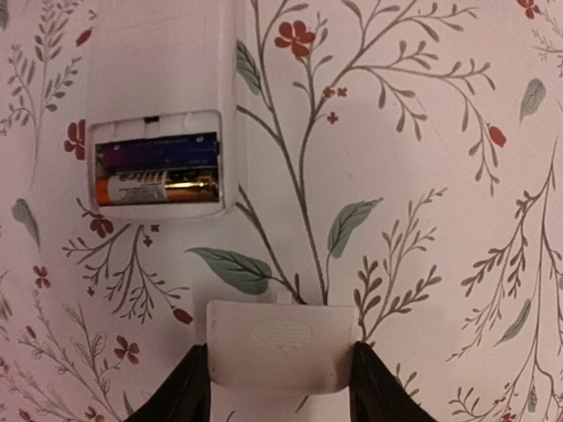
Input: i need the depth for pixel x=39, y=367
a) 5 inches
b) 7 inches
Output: a
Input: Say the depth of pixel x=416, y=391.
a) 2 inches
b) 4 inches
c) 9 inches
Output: b
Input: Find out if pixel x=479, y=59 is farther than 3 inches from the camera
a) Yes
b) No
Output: a
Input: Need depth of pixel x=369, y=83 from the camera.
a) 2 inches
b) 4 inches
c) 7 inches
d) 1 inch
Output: b
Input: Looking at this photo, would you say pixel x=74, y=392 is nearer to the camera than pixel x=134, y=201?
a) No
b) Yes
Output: a
